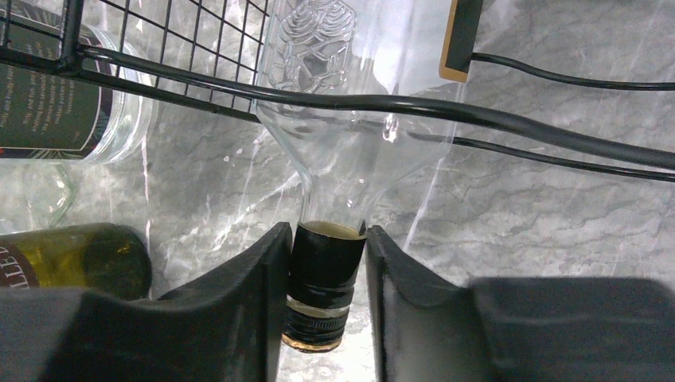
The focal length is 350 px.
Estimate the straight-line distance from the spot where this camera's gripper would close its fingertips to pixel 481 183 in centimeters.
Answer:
8.2

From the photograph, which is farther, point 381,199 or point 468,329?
point 381,199

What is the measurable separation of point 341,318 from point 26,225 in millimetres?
306

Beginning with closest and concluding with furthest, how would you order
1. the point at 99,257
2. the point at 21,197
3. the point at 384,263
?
the point at 384,263 < the point at 99,257 < the point at 21,197

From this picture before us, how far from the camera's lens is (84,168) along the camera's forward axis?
26.3 centimetres

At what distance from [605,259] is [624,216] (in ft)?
0.07

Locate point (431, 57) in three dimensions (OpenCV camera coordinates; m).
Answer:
(0.030, -0.045, 0.118)

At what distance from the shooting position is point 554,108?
16.1cm

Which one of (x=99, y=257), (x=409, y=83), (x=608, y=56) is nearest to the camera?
(x=409, y=83)

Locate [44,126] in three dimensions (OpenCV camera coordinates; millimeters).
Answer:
(-157, -33, 179)

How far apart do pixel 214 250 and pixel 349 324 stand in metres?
0.10

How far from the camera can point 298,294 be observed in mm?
135

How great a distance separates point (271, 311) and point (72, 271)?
162 mm

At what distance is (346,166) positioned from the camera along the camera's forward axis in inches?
5.08

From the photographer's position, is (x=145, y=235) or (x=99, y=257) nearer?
(x=99, y=257)

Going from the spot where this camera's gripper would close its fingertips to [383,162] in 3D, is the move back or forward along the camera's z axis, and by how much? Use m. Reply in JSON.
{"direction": "back", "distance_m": 0.020}

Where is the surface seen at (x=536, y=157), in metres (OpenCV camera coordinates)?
(0.092, -0.015, 0.165)

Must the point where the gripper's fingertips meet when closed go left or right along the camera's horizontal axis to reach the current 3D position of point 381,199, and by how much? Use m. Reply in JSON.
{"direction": "right", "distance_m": 0.027}

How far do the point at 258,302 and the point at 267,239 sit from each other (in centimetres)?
3.4

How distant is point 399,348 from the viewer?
65 millimetres

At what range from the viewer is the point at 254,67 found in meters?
0.21

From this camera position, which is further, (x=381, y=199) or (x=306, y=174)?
(x=381, y=199)

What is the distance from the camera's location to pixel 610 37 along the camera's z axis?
153mm

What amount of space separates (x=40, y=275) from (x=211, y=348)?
184 millimetres

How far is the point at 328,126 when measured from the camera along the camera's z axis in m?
0.12

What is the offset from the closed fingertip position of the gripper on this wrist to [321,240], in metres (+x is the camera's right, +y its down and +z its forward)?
(-0.003, 0.001, -0.018)

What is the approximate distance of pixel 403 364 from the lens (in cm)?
6.2
